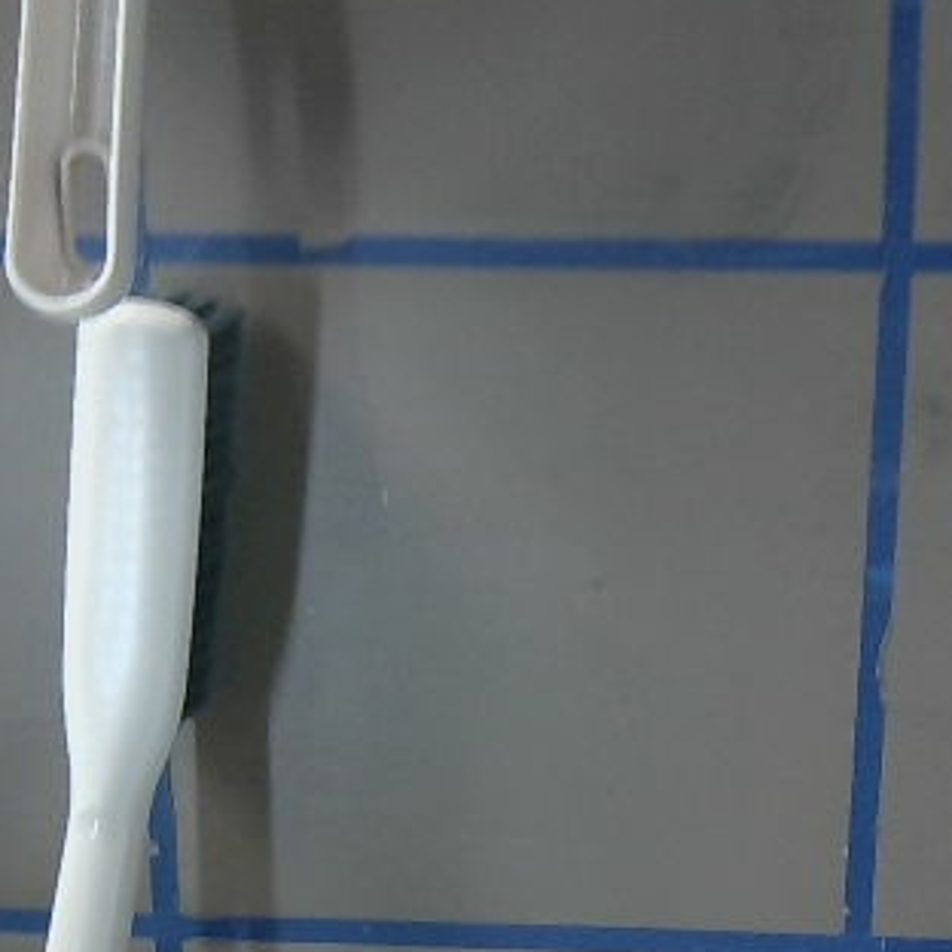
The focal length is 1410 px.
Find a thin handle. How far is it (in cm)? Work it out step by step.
Pixel: (74, 135)
Opposite edges: (18, 77), (137, 83)
Size in pixels = sqrt((137 - 18)**2 + (83 - 77)**2) = 119 px
True size ~ 3.3 cm
Distance = focal length * true size / size in pixels = 1410 * 3.3 / 119 = 39.1 cm
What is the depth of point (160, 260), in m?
0.45
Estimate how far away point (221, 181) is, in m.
0.45
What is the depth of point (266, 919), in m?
0.50
